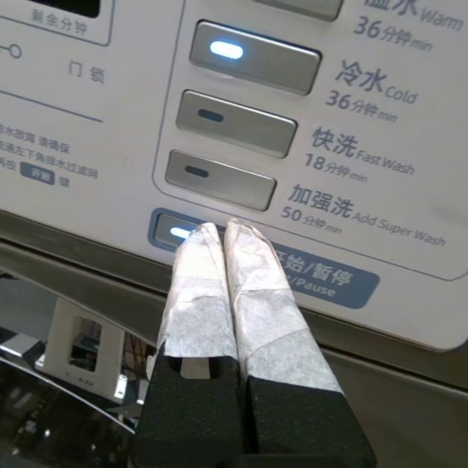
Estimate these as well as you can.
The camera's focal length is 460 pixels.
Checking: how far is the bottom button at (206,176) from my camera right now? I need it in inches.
approx. 4.7 in
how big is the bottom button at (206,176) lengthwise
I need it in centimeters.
approx. 2.8 cm
